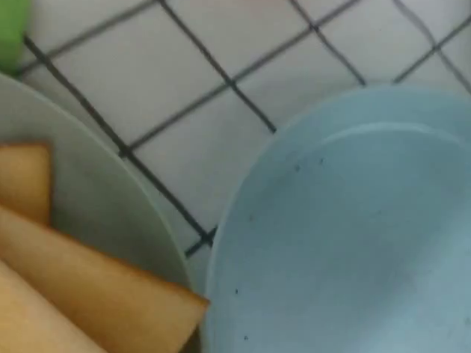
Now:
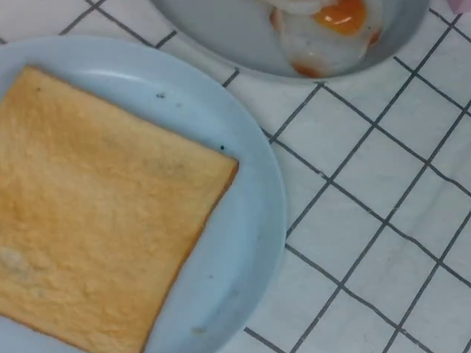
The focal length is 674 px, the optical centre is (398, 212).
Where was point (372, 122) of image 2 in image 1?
out of view
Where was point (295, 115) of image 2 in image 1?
out of view
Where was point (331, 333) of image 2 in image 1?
out of view
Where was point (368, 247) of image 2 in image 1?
out of view
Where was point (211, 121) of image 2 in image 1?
out of view
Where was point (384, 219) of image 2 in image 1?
out of view
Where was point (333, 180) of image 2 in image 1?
out of view
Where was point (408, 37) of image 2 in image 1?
out of view
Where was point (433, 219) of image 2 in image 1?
out of view
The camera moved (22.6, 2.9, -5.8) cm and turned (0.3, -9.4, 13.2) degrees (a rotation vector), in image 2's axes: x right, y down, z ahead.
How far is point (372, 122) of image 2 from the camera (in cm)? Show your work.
Same point in image 1: out of view, so can't triangulate
Estimated depth ≈ 41.5 cm
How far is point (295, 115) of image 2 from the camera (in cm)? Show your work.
Same point in image 1: out of view, so can't triangulate
Estimated depth ≈ 40.1 cm
